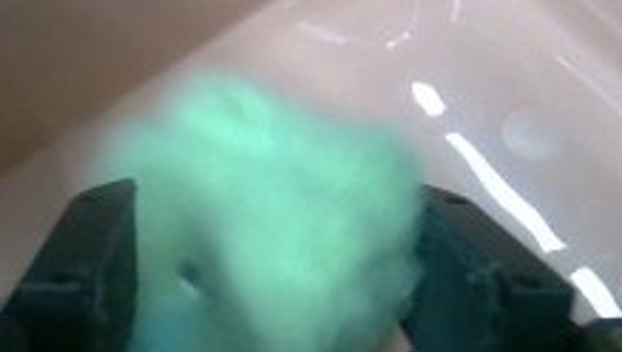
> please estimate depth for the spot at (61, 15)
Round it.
16 cm
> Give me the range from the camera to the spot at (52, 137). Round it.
19 cm
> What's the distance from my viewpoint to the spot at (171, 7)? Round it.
18 cm
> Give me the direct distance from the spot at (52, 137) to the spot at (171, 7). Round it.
6 cm
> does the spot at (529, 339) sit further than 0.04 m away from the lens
Yes
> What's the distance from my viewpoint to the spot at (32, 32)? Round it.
16 cm
